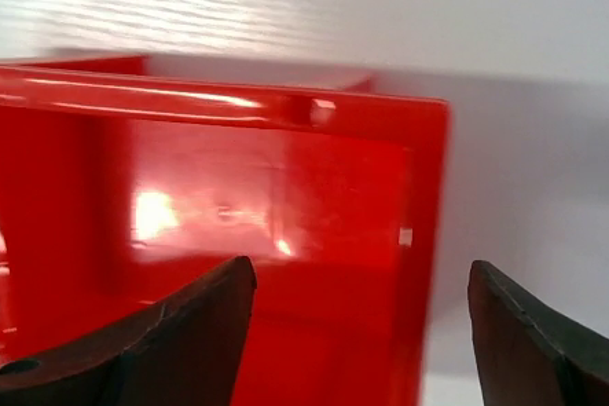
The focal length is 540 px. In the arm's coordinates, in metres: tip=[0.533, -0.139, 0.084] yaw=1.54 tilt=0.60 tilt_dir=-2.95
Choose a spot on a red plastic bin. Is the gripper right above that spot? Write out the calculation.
Red plastic bin: at (124, 179)
Where the gripper would land: (390, 203)
Gap right in the picture ~ -0.113 m
Gap up in the picture ~ 0.006 m
Picture right, in the arm's axes = (cos(yaw), sin(yaw)) = (cos(1.54), sin(1.54)) = (0.031, 1.000)
Picture up, in the arm's axes = (-sin(yaw), cos(yaw)) = (-1.000, 0.031)
Move = gap right * picture right + gap up * picture up = -0.113 * (0.031, 1.000) + 0.006 * (-1.000, 0.031) = (-0.010, -0.113) m
Goal = tip + move = (0.533, -0.139) + (-0.010, -0.113) = (0.523, -0.252) m
Length of the move = sqrt((-0.010)**2 + (-0.113)**2) = 0.113 m
Lined up (within 0.02 m)? 0.113 >= 0.02, so no
